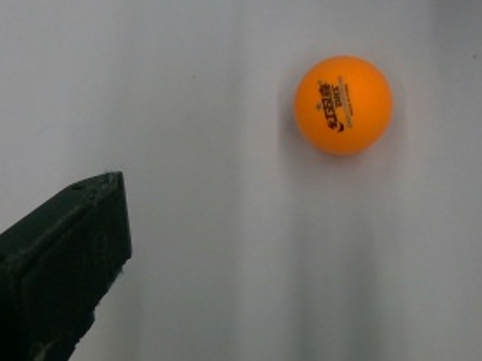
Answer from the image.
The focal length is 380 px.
**Would a ruler show the orange table tennis ball as wider than 5 cm?
a) No b) Yes**
a)

**What's the range from the camera to the orange table tennis ball?
a) 30 cm b) 62 cm c) 14 cm**
c)

